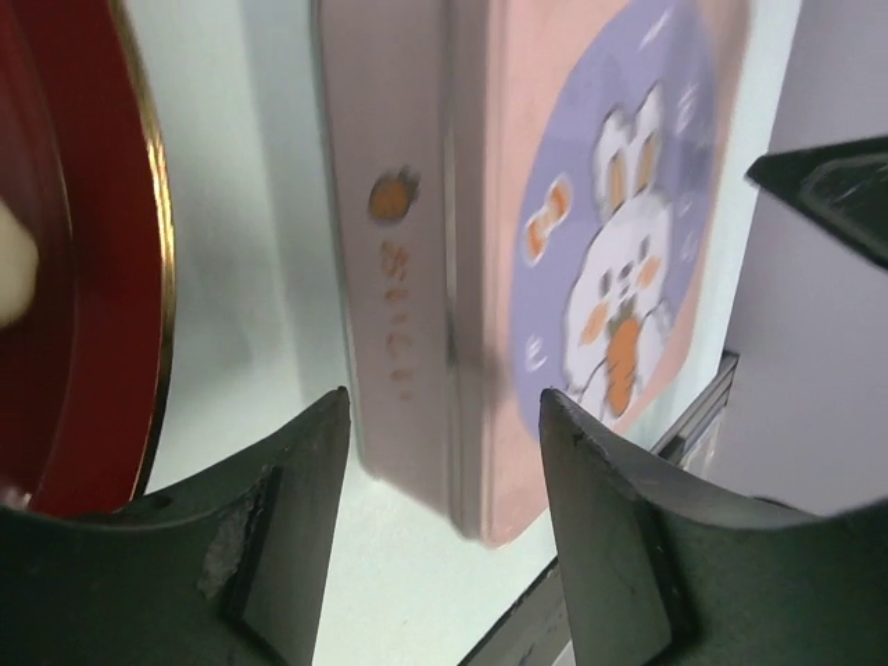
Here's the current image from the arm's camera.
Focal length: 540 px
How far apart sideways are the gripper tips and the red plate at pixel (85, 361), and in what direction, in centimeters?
7.9 to the left
